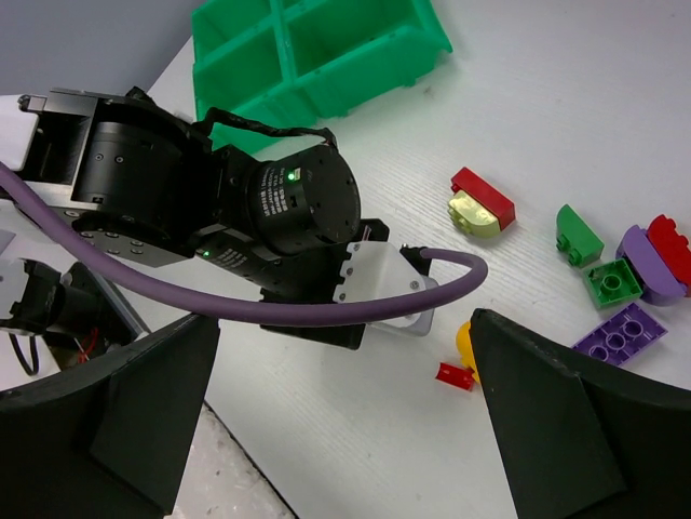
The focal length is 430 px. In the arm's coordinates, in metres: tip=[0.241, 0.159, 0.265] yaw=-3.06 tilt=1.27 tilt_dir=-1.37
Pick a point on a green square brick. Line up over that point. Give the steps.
Green square brick: at (612, 285)
Going straight down, the gripper lands at: (459, 386)
Error right in the image ≈ 0.132 m
Error up in the image ≈ 0.073 m
Image right, in the arm's axes = (cos(yaw), sin(yaw)) = (cos(-3.06), sin(-3.06)) = (-0.997, -0.082)
Image up, in the arm's axes = (-sin(yaw), cos(yaw)) = (0.082, -0.997)
Move = error right × image right + error up × image up = 0.132 × (-0.997, -0.082) + 0.073 × (0.082, -0.997) = (-0.126, -0.084) m
Goal = tip + move = (0.241, 0.159) + (-0.126, -0.084) = (0.115, 0.075) m
Distance to move = √((-0.126)² + (-0.084)²) = 0.151 m
Lined up before moving (within 0.02 m)? 0.151 ≥ 0.02, so no
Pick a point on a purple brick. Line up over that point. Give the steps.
Purple brick: at (632, 330)
Going straight down, the gripper lands at: (459, 386)
Error right in the image ≈ 0.137 m
Error up in the image ≈ 0.035 m
Image right, in the arm's axes = (cos(yaw), sin(yaw)) = (cos(-3.06), sin(-3.06)) = (-0.997, -0.082)
Image up, in the arm's axes = (-sin(yaw), cos(yaw)) = (0.082, -0.997)
Move = error right × image right + error up × image up = 0.137 × (-0.997, -0.082) + 0.035 × (0.082, -0.997) = (-0.134, -0.046) m
Goal = tip + move = (0.241, 0.159) + (-0.134, -0.046) = (0.107, 0.113) m
Distance to move = √((-0.134)² + (-0.046)²) = 0.142 m
Lined up before moving (within 0.02 m)? 0.142 ≥ 0.02, so no
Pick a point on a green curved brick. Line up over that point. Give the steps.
Green curved brick: at (577, 240)
Going straight down, the gripper lands at: (459, 386)
Error right in the image ≈ 0.111 m
Error up in the image ≈ 0.109 m
Image right, in the arm's axes = (cos(yaw), sin(yaw)) = (cos(-3.06), sin(-3.06)) = (-0.997, -0.082)
Image up, in the arm's axes = (-sin(yaw), cos(yaw)) = (0.082, -0.997)
Move = error right × image right + error up × image up = 0.111 × (-0.997, -0.082) + 0.109 × (0.082, -0.997) = (-0.102, -0.118) m
Goal = tip + move = (0.241, 0.159) + (-0.102, -0.118) = (0.139, 0.041) m
Distance to move = √((-0.102)² + (-0.118)²) = 0.156 m
Lined up before moving (within 0.02 m)? 0.156 ≥ 0.02, so no
